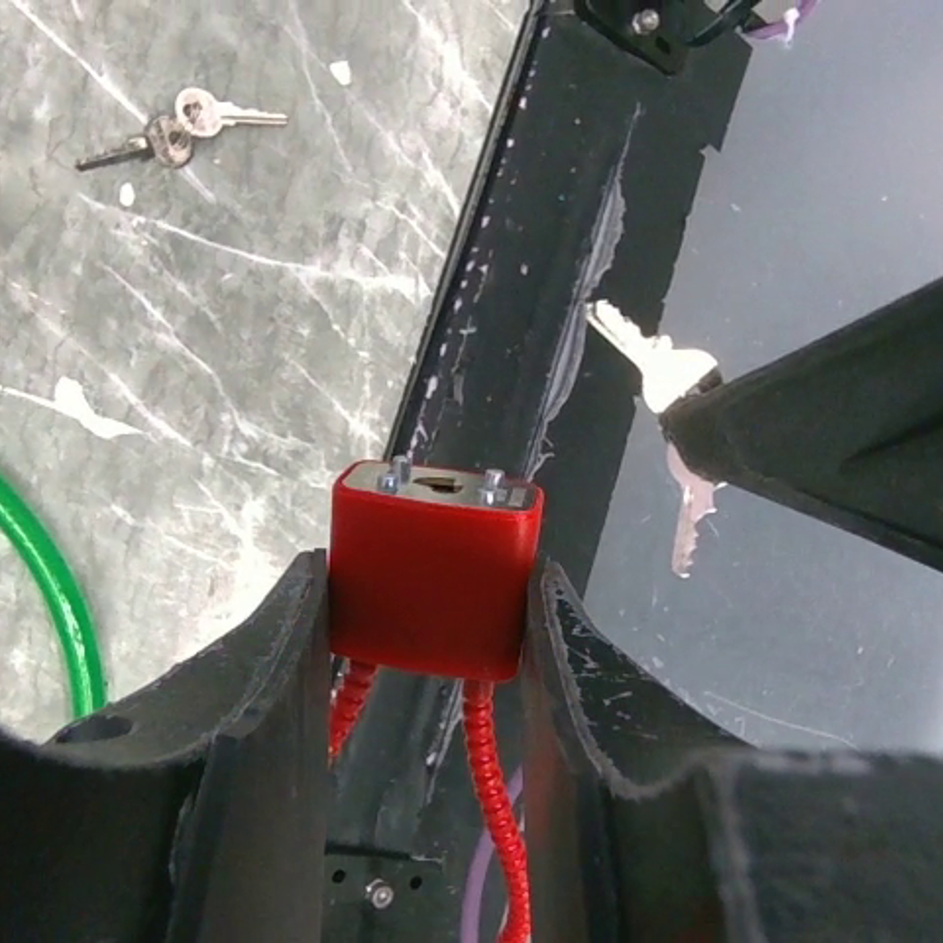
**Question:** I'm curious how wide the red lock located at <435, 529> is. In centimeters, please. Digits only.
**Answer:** 3.1

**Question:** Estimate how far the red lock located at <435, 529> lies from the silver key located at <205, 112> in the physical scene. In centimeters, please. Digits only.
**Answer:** 26.9

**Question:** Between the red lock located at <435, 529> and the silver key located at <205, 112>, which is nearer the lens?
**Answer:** red lock

